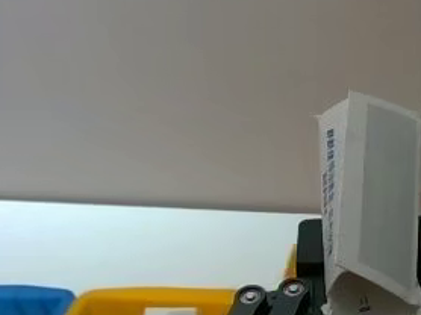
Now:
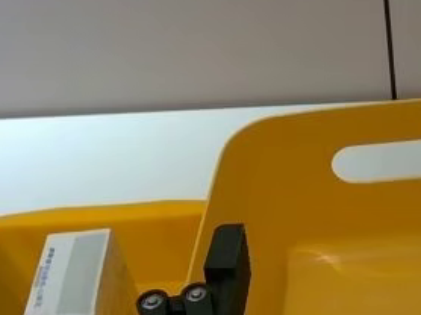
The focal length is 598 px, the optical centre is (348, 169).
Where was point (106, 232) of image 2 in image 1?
[193, 311]
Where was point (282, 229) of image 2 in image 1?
out of view
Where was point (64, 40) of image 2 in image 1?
[153, 144]
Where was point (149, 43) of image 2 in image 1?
[224, 153]
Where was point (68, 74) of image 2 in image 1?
[151, 173]
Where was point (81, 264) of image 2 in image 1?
out of view
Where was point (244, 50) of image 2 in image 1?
[304, 166]
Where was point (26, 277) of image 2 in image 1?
out of view
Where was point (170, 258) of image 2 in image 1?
out of view
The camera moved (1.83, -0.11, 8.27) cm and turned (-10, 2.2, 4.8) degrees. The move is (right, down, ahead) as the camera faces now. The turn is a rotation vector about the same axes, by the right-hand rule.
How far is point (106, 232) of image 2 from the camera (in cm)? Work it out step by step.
In image 1: (193, 311)
Lens distortion: small
With the camera's turn undone = (193, 311) rotated by (10, -2.2, -4.8) degrees = (181, 218)
Parallax in x = 181 - 106 = 75 px
Pixels from centre = 181 - 348 = -167 px
Depth = (focal length × move right - pixels from centre × move ahead) / parallax = (598 × 1.83 - (-167) × 8.27) / 75 = (1094.34 - (-1381.09)) / 75 = 2475.43 / 75 = 33.0 cm
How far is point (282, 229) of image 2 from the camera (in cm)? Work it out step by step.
In image 1: out of view, so can't triangulate
Estimated depth ≈ 41.5 cm
